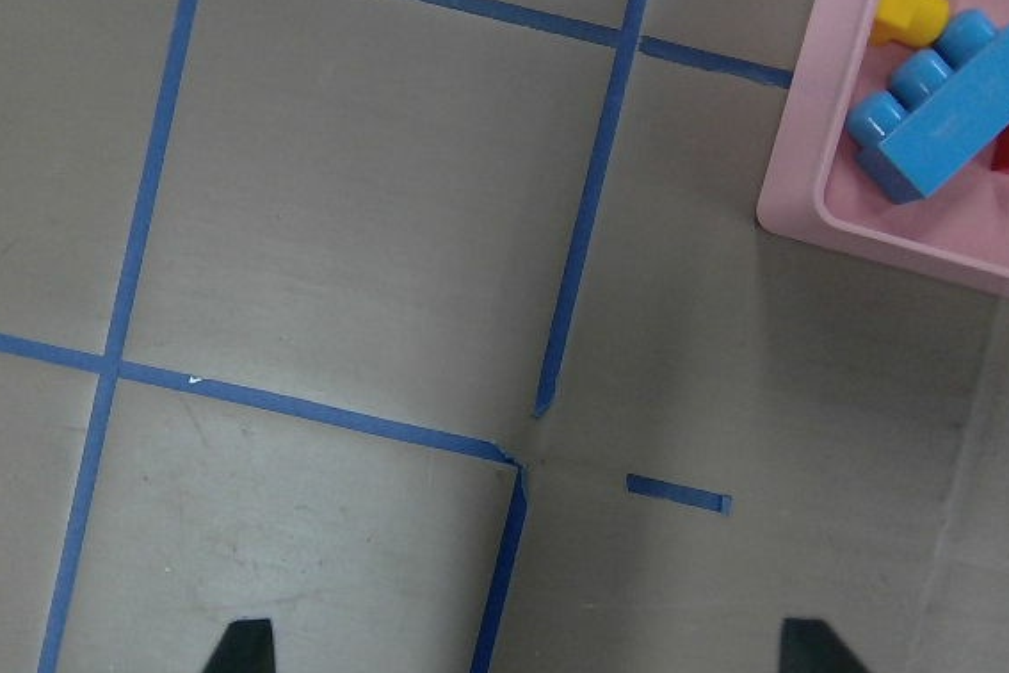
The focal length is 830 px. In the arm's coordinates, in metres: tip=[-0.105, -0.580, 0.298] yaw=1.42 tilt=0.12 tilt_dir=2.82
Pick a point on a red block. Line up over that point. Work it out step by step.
Red block: pixel (1008, 148)
Going straight down, the gripper lands at: (486, 437)
Gap right in the image ~ 0.282 m
Gap up in the image ~ 0.151 m
Image right, in the arm's axes = (cos(yaw), sin(yaw)) = (cos(1.42), sin(1.42)) = (0.150, 0.989)
Image up, in the arm's axes = (-sin(yaw), cos(yaw)) = (-0.989, 0.150)
Move = gap right * image right + gap up * image up = 0.282 * (0.150, 0.989) + 0.151 * (-0.989, 0.150) = (-0.107, 0.302) m
New position = tip + move = (-0.105, -0.580) + (-0.107, 0.302) = (-0.212, -0.278) m
Length of the move = sqrt((-0.107)**2 + 0.302**2) = 0.320 m
Lined up to begin with (within 0.02 m)? 0.320 >= 0.02, so no
